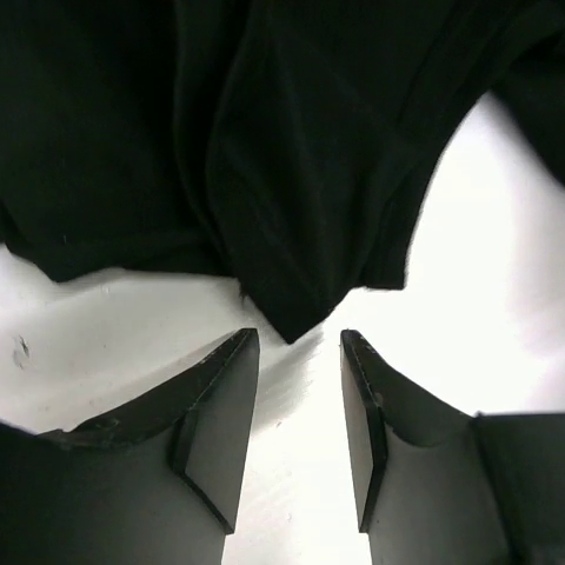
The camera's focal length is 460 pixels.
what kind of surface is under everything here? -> a bright white surface
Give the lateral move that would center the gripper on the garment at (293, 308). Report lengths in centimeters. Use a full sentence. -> The left-right offset of the garment at (293, 308) with respect to the end effector is 0.1 cm left.
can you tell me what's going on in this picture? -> a gripper with two dark jaws is pointing at a folded corner of black cloth lying on a white surface.
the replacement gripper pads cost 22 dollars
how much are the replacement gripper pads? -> 22 dollars
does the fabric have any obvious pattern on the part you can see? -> no, the visible part looks plain and dark, with just some folds and creases.
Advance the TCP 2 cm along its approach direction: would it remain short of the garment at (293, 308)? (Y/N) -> N
